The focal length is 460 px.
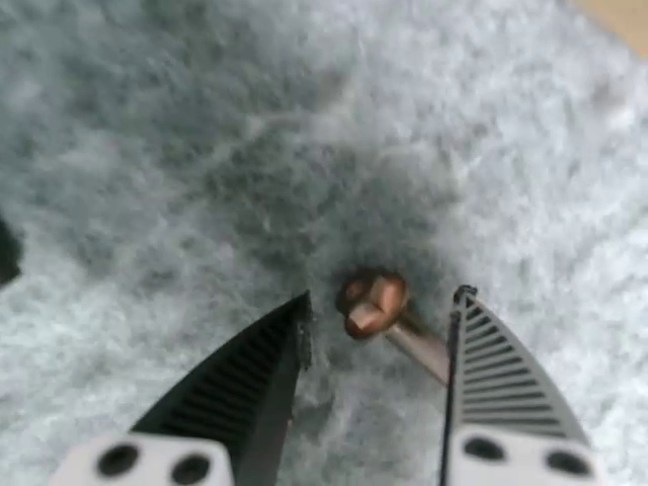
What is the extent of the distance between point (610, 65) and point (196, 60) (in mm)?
112

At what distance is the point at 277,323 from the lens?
0.377 feet

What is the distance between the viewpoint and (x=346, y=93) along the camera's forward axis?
0.117 metres

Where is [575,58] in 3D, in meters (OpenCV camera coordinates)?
(0.069, -0.052, 0.127)

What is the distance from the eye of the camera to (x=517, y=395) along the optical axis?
0.088 meters

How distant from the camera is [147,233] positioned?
0.377ft

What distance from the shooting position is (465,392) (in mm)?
90

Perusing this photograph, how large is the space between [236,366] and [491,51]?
10.3cm

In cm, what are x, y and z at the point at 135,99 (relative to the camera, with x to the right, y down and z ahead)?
(-4.4, -3.4, 10.7)

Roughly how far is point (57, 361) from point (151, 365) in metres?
0.023

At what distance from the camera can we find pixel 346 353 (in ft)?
0.447

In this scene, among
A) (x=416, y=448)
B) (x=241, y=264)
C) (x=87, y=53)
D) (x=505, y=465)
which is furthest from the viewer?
(x=416, y=448)

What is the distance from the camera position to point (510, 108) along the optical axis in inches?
5.00

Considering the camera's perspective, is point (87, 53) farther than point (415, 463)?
No

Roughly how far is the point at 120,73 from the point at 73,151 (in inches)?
0.83

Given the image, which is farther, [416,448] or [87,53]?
[416,448]

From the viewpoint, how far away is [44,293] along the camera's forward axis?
114 mm
